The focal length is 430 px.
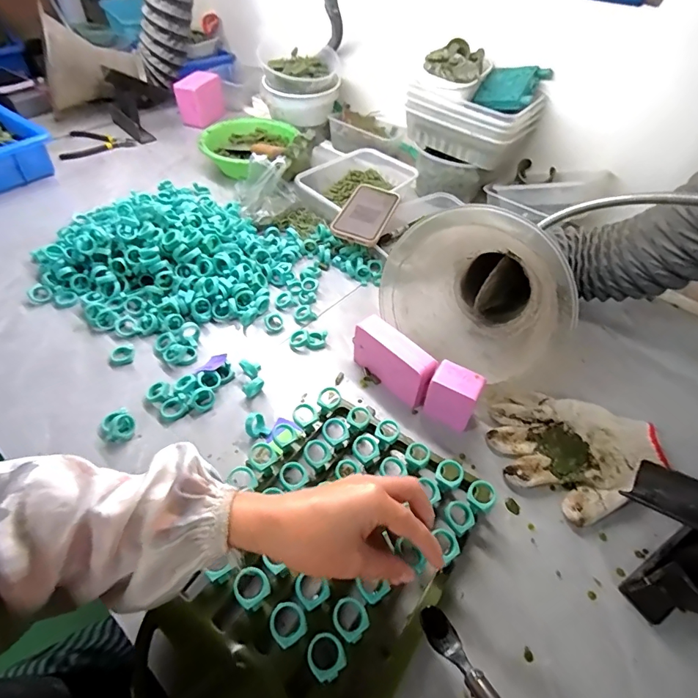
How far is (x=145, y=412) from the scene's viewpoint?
0.513 meters

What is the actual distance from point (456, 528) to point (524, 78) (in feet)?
2.353

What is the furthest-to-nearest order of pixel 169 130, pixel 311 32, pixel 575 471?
pixel 311 32, pixel 169 130, pixel 575 471

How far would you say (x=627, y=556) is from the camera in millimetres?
430

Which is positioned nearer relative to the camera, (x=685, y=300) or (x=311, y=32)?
(x=685, y=300)

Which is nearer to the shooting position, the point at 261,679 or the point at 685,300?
the point at 261,679

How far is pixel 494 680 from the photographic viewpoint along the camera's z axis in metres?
0.354

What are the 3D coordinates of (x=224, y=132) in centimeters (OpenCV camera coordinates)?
(-26.5, -46.1, 91.8)

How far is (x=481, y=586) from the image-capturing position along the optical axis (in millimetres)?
407

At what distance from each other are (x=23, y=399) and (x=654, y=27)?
3.388ft

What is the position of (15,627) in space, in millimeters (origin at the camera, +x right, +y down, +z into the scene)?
(-235, 196, 303)

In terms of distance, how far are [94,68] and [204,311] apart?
0.779 metres

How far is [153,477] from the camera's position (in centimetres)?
30.2

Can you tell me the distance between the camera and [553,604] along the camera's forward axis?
0.400 metres

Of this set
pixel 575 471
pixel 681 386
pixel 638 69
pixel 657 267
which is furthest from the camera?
pixel 638 69

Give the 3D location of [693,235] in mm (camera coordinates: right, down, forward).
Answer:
(379, -125, 475)

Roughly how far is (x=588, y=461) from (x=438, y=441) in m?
0.166

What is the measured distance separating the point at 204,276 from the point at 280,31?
3.191 feet

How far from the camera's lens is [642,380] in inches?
23.57

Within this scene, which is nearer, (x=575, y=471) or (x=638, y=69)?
(x=575, y=471)

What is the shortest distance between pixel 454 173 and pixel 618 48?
0.301m

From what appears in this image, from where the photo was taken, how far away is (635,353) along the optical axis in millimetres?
630

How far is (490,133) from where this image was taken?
2.361 ft
